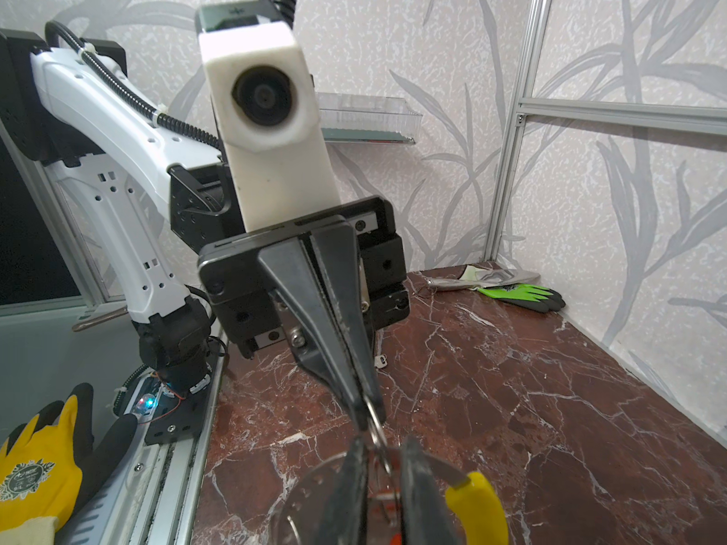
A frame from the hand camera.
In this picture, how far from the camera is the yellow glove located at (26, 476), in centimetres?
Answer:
37.4 centimetres
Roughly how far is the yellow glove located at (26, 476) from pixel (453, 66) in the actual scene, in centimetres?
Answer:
95.1 centimetres
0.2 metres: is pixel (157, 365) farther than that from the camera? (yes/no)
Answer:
Yes
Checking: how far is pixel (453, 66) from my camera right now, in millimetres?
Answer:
700 millimetres
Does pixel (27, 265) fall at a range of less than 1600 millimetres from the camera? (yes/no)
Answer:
Yes
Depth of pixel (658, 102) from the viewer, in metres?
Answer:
0.480 metres
